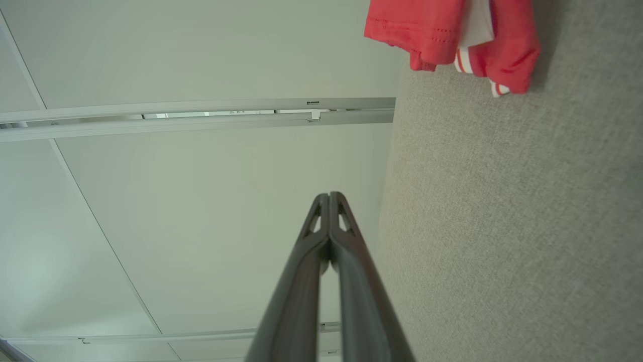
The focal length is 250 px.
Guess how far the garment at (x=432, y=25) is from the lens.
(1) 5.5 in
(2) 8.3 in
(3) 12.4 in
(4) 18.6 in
(1)
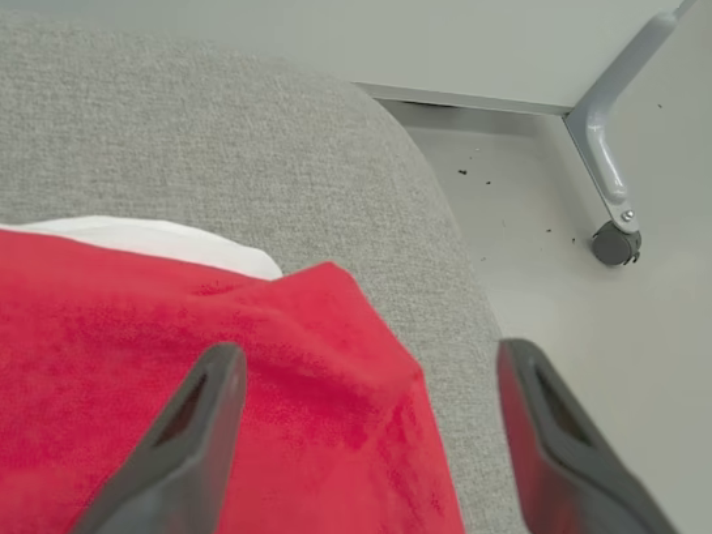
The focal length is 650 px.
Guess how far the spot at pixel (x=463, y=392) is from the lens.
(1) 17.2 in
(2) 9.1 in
(2)
